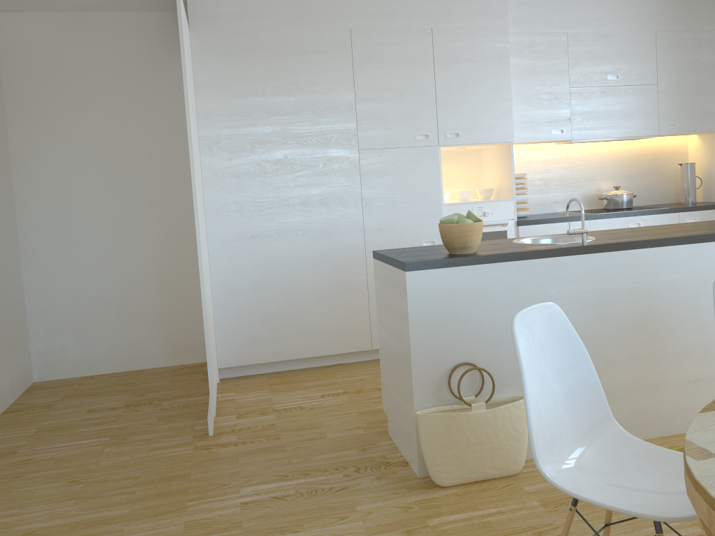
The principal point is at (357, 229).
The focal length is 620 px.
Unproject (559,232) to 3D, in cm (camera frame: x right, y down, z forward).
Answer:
(156, 3, 477)

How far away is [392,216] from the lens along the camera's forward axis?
4.48 meters

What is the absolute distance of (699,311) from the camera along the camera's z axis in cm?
296

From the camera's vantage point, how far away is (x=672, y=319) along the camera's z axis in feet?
9.62

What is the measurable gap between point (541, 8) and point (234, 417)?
149 inches

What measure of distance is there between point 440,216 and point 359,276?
0.75m

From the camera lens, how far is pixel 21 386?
4.35 meters

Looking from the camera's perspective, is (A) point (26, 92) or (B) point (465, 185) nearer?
(A) point (26, 92)

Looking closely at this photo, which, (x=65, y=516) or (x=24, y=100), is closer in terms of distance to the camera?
(x=65, y=516)

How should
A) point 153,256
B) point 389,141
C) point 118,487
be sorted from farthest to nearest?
point 153,256, point 389,141, point 118,487

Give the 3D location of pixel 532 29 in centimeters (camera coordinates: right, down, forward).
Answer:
(137, -157, 485)

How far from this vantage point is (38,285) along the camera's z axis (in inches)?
180

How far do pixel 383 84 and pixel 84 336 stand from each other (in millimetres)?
2916

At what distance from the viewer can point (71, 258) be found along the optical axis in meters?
4.61

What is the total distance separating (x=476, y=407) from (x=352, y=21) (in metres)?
2.87

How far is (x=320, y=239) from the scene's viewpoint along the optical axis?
4383 mm

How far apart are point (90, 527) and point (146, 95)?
315cm

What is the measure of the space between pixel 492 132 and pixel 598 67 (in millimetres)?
1169

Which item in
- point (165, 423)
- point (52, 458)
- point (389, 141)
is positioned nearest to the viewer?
point (52, 458)

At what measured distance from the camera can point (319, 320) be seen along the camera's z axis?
14.5 ft

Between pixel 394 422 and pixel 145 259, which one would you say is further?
pixel 145 259

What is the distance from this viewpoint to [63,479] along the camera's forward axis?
293 cm

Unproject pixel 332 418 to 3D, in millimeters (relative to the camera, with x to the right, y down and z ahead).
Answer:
(-143, 1065, 3475)
